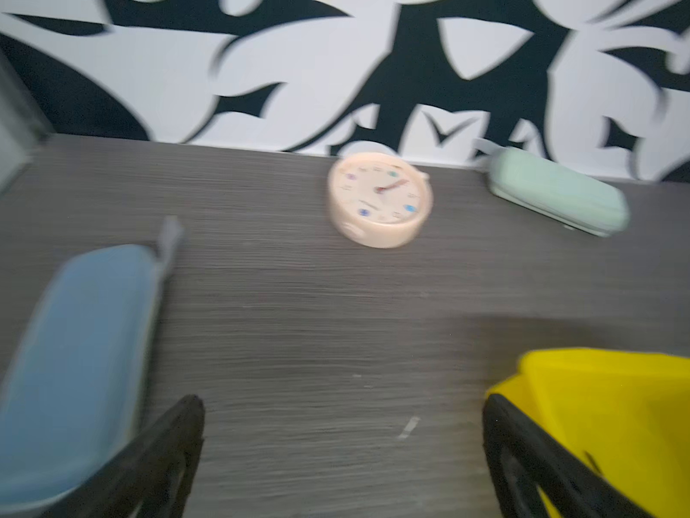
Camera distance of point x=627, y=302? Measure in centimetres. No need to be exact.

Around 37 centimetres.

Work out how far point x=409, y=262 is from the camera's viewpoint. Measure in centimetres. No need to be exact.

Around 34 centimetres.

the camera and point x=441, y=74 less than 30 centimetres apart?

No.

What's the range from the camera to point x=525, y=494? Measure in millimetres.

Around 81 millimetres.

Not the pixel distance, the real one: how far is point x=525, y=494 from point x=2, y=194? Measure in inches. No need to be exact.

Around 20 inches.

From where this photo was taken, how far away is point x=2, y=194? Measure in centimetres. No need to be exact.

Around 31 centimetres.

